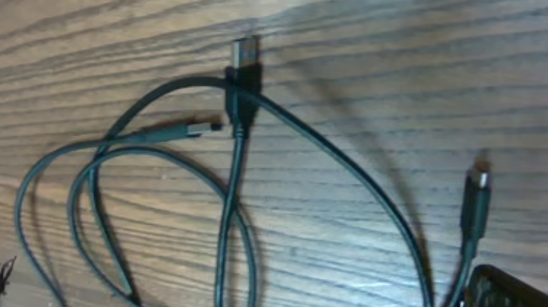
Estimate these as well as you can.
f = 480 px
With the surface at x=444, y=168 set to zero depth, the surface at x=258, y=237 sits at 4.3 cm.
From the surface at x=339, y=122 to the surface at x=538, y=184 it is 8.4 cm.
The Euclidean distance from the surface at x=258, y=237 to the surface at x=444, y=168 measures 9.9 cm.
Measured from the camera, the surface at x=280, y=214 is 24.5 cm away.
Measured from the camera, the surface at x=538, y=184 is 20.3 cm away.
The surface at x=484, y=259 sits 22.1 cm from the camera.
The Euclidean distance from the surface at x=343, y=79 to the surface at x=484, y=259 measures 10.1 cm.
